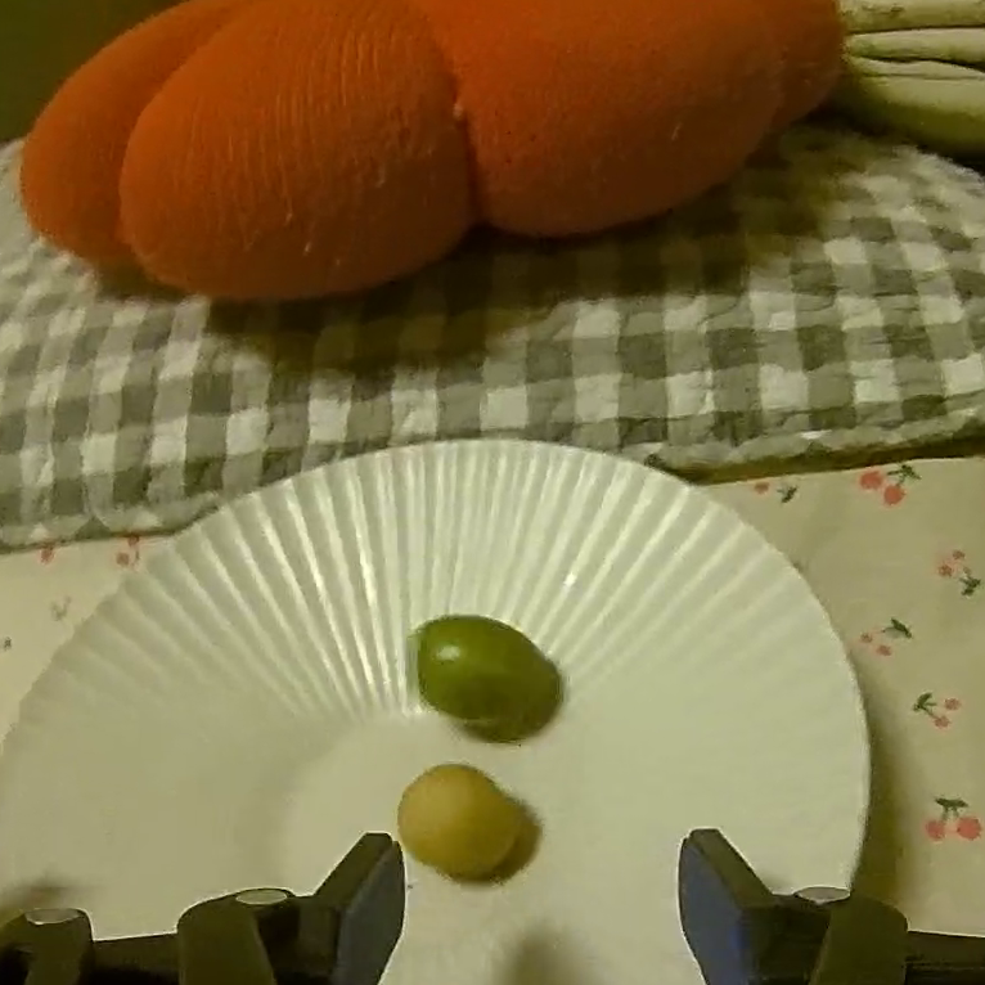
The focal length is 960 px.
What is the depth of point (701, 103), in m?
0.276
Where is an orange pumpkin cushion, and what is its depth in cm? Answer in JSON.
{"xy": [580, 75], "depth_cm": 26.7}
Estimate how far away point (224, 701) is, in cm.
25.4
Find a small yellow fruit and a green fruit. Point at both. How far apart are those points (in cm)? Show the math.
Small yellow fruit: pixel (459, 823), depth ≈ 21.2 cm
Green fruit: pixel (480, 671), depth ≈ 23.5 cm
Gap across the image ≈ 3.3 cm
Depth gap = 23.5 - 21.2 = 2.3 cm
Total distance = sqrt(gap across the image^2 + depth gap^2) = sqrt(3.3^2 + 2.3^2) = 4.0 cm
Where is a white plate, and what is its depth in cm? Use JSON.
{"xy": [230, 719], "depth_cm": 25.3}
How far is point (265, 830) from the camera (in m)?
0.237
